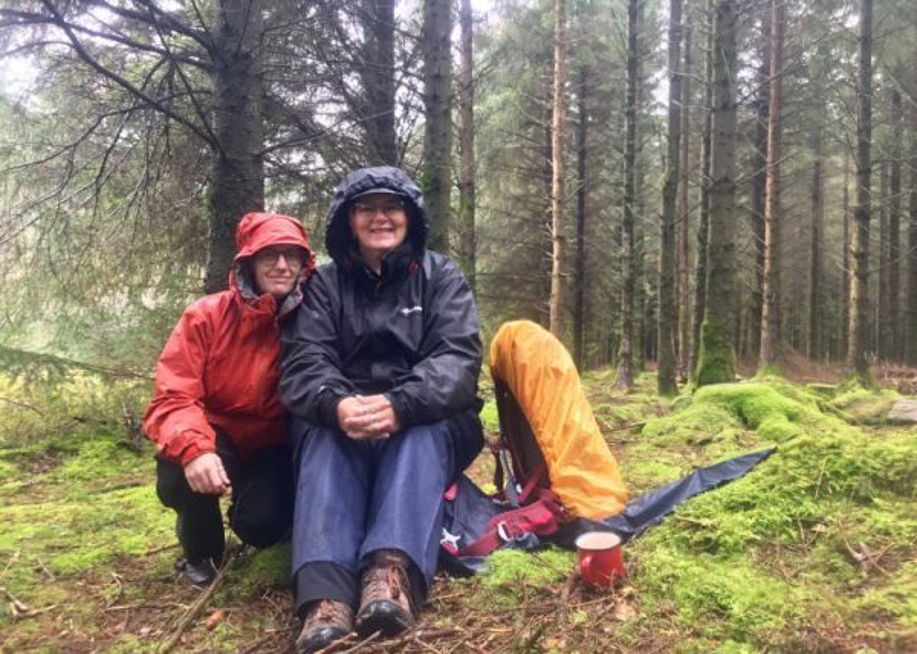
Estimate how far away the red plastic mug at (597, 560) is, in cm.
246.1
